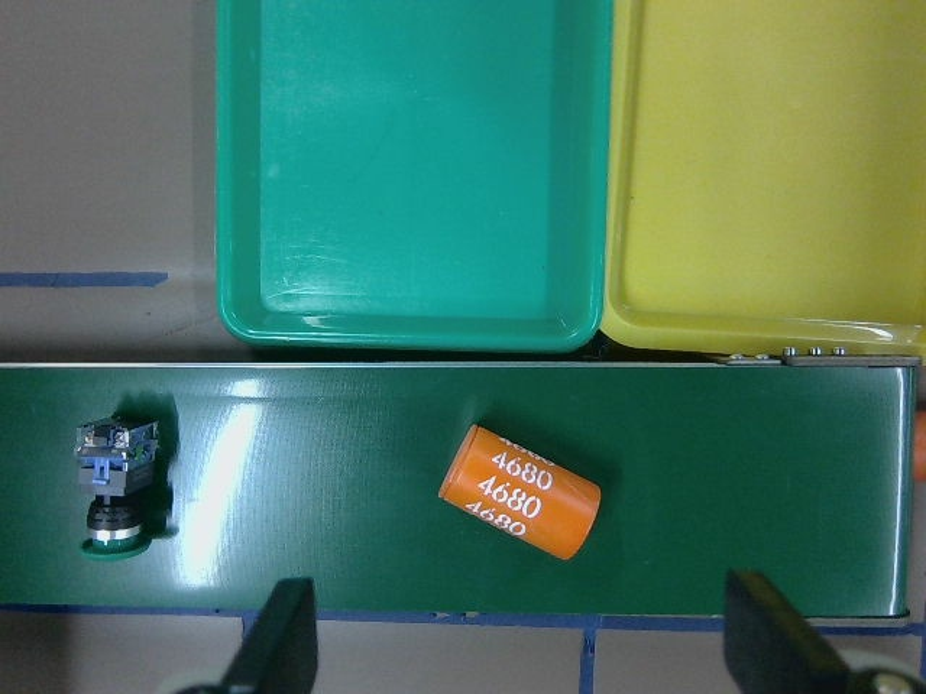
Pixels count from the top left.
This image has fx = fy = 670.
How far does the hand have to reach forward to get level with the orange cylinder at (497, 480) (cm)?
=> 21.2 cm
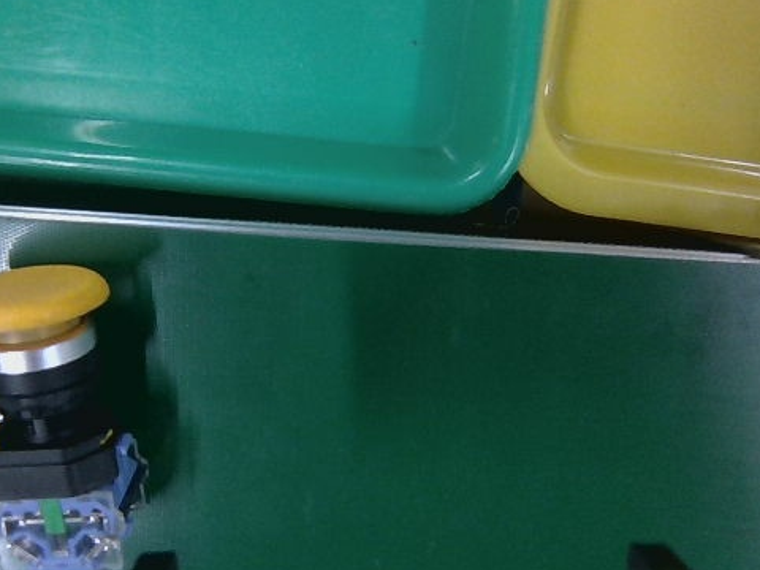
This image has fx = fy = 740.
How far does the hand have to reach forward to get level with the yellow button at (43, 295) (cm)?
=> 2.5 cm
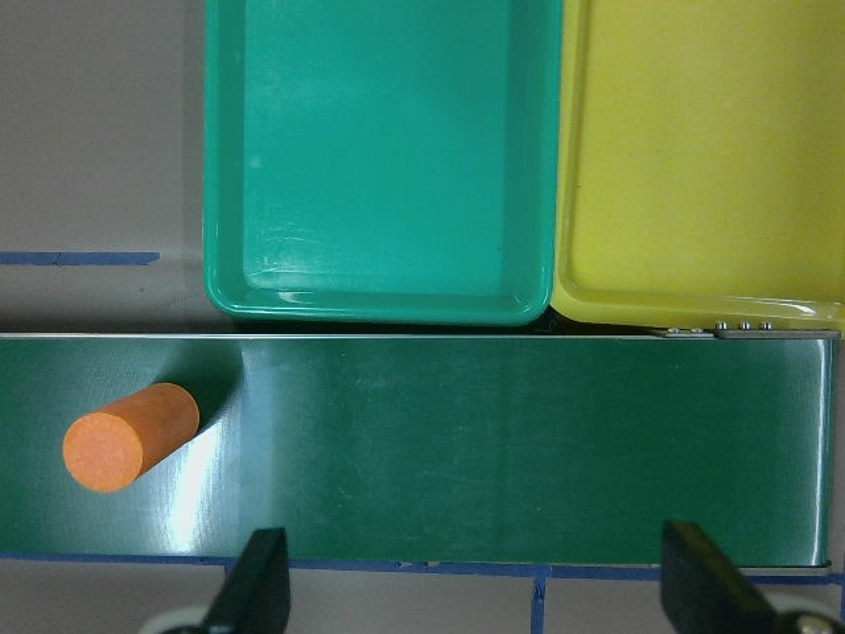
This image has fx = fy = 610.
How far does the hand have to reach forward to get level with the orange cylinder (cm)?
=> 16.8 cm
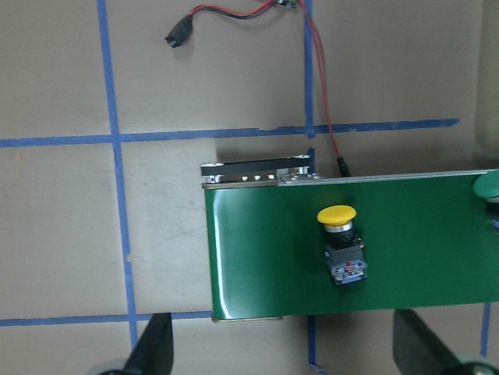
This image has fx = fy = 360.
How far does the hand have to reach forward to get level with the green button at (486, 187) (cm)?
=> 23.2 cm
